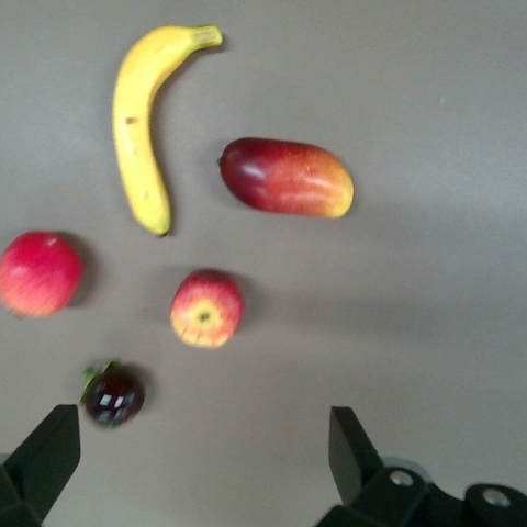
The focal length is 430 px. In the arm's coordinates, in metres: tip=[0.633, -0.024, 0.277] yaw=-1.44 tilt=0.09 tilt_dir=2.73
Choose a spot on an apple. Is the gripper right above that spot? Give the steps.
Apple: pixel (209, 302)
Where the gripper would land: (230, 297)
Gap right in the image ≈ -0.020 m
Gap up in the image ≈ -0.003 m
Image right, in the arm's axes = (cos(yaw), sin(yaw)) = (cos(-1.44), sin(-1.44)) = (0.130, -0.991)
Image up, in the arm's axes = (-sin(yaw), cos(yaw)) = (0.991, 0.130)
Move = gap right × image right + gap up × image up = -0.020 × (0.130, -0.991) + (-0.003) × (0.991, 0.130) = (-0.006, 0.019) m
Goal = tip + move = (0.633, -0.024) + (-0.006, 0.019) = (0.627, -0.005) m
Distance to move = √((-0.006)² + 0.019²) = 0.01992 m
Lined up (within 0.02 m)? 0.01992 < 0.02, so yes
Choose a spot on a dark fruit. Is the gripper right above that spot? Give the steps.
Dark fruit: pixel (113, 395)
Where the gripper would land: (230, 297)
Gap right in the image ≈ -0.118 m
Gap up in the image ≈ -0.102 m
Image right, in the arm's axes = (cos(yaw), sin(yaw)) = (cos(-1.44), sin(-1.44)) = (0.130, -0.991)
Image up, in the arm's axes = (-sin(yaw), cos(yaw)) = (0.991, 0.130)
Move = gap right × image right + gap up × image up = -0.118 × (0.130, -0.991) + (-0.102) × (0.991, 0.130) = (-0.116, 0.104) m
Goal = tip + move = (0.633, -0.024) + (-0.116, 0.104) = (0.517, 0.080) m
Distance to move = √((-0.116)² + 0.104²) = 0.156 m
Lined up (within 0.02 m)? 0.156 ≥ 0.02, so no
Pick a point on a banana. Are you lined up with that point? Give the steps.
Banana: pixel (163, 49)
Where the gripper would land: (230, 297)
Gap right in the image ≈ -0.056 m
Gap up in the image ≈ 0.216 m
Image right, in the arm's axes = (cos(yaw), sin(yaw)) = (cos(-1.44), sin(-1.44)) = (0.130, -0.991)
Image up, in the arm's axes = (-sin(yaw), cos(yaw)) = (0.991, 0.130)
Move = gap right × image right + gap up × image up = -0.056 × (0.130, -0.991) + 0.216 × (0.991, 0.130) = (0.207, 0.084) m
Goal = tip + move = (0.633, -0.024) + (0.207, 0.084) = (0.840, 0.060) m
Distance to move = √(0.207² + 0.084²) = 0.223 m
Lined up (within 0.02 m)? 0.223 ≥ 0.02, so no
